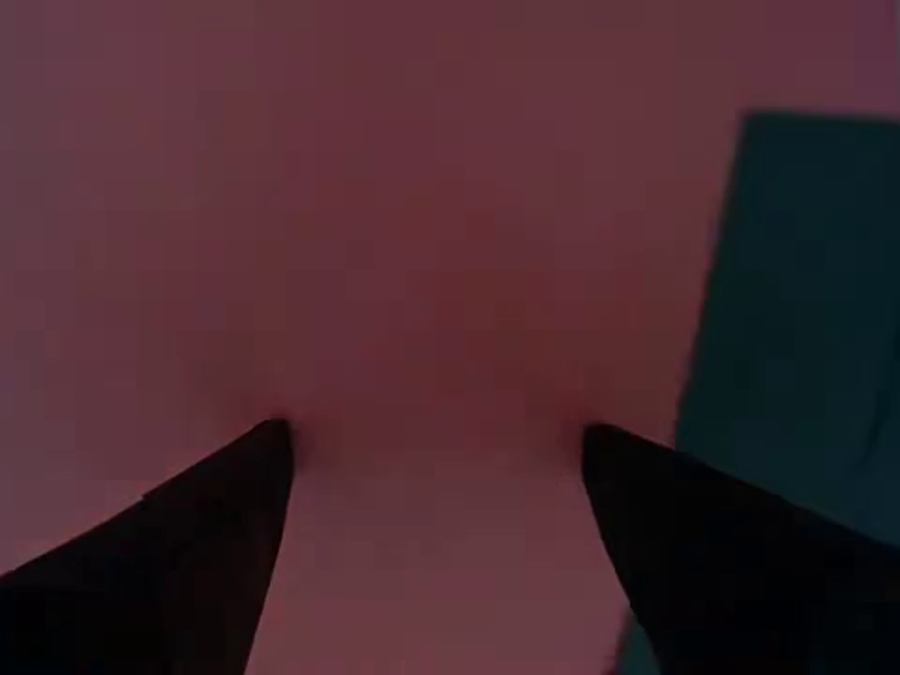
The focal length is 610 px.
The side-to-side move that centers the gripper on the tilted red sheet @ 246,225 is 31 mm to the left.
